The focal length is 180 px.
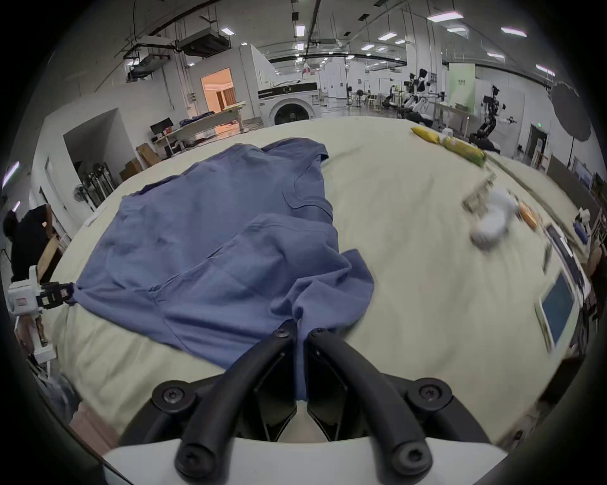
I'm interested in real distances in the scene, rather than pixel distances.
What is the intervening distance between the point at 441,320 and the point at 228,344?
0.17m

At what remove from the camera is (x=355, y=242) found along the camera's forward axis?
0.628ft

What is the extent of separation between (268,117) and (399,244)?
74.49 inches

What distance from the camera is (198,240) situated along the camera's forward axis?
0.595 feet

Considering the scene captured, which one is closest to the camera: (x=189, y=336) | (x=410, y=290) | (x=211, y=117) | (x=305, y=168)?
(x=189, y=336)

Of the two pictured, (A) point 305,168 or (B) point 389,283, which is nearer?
(B) point 389,283

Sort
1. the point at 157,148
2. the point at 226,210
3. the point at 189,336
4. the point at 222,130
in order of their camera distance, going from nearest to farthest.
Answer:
the point at 189,336, the point at 226,210, the point at 157,148, the point at 222,130

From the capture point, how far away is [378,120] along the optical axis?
685 mm

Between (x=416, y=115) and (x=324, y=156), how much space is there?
4.67m

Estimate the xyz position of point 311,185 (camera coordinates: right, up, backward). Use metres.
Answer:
(0.013, 0.091, -0.274)

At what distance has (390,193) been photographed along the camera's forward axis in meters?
0.25

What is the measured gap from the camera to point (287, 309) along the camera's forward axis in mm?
116

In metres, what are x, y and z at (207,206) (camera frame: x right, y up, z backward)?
(-0.158, 0.060, -0.266)

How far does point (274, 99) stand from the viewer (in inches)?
54.06

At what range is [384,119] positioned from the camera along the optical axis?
0.70 meters

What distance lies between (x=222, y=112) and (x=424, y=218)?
1.82 meters

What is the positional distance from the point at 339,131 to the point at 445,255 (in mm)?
550

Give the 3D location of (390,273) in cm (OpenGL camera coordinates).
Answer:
(8.3, -2.9, -15.8)

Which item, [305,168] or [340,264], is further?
[305,168]

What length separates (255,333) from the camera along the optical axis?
4.22 inches

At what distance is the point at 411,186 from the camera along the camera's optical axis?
256 mm

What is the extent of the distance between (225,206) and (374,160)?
0.30m

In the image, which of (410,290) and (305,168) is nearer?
(410,290)
